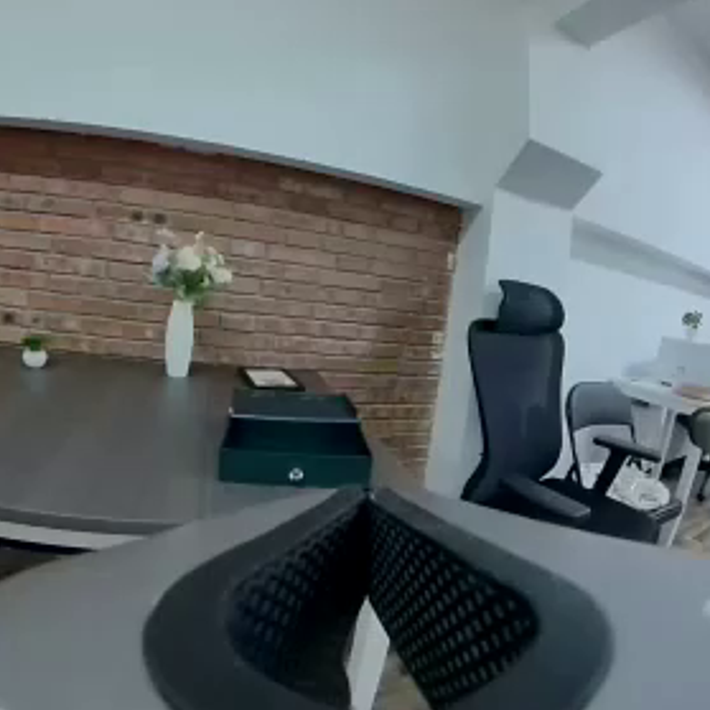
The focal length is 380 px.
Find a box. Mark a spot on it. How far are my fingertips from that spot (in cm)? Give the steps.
Where the fingertips would meet: pixel (385, 487), depth ≈ 11.0 cm
Box: pixel (291, 438), depth ≈ 66.9 cm
Forward = object depth - fingertip depth = 66.9 - 11.0 = 55.9 cm
Right of the fingertips ≈ -13.1 cm
Down from the fingertips ≈ 17.9 cm
Straight-line distance = √(forward² + right² + down²) = √(55.9² + (-13.1)² + 17.9²) = 60.1 cm
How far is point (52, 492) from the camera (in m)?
0.41
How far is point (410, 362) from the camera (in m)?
1.44
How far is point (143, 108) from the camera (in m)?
0.92
